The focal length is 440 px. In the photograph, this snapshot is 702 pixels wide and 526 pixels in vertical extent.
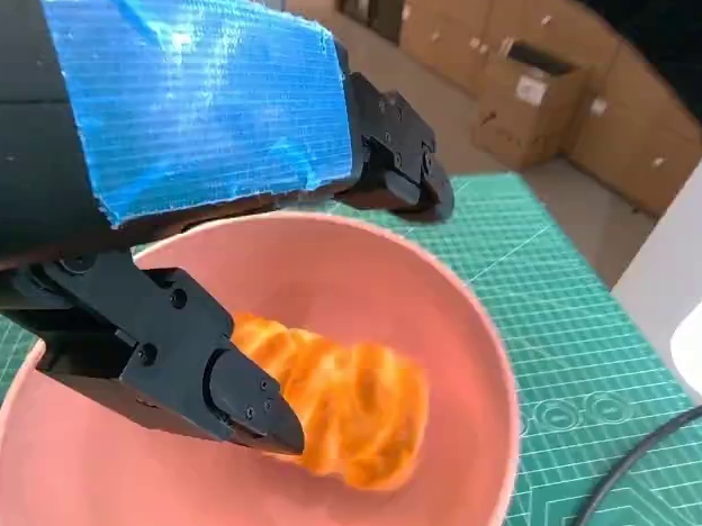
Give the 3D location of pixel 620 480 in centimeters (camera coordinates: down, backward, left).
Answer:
(12.2, -24.4, -15.1)

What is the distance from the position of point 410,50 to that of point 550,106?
3.576 feet

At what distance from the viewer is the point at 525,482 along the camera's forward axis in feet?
0.80

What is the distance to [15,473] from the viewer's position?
145 millimetres

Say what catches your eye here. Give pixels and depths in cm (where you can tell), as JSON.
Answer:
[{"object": "others", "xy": [369, 424]}, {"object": "bowl", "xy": [487, 351], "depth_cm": 19.6}, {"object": "bread", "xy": [347, 408]}]

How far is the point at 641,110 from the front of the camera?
4.848ft

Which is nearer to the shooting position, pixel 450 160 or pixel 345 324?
pixel 345 324

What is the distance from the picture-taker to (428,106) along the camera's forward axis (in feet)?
6.85

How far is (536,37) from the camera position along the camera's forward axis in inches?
67.99

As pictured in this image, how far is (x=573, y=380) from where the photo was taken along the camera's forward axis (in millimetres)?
292

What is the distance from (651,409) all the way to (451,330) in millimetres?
163

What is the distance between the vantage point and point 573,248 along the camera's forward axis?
388mm

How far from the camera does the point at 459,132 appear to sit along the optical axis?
1.92 m

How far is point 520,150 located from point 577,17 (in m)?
0.49

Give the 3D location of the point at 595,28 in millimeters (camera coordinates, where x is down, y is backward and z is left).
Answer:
(-817, -1523, -852)

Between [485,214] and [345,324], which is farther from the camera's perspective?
[485,214]

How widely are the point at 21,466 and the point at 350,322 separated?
0.16m

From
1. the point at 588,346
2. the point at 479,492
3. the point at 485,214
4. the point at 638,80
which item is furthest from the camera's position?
the point at 638,80
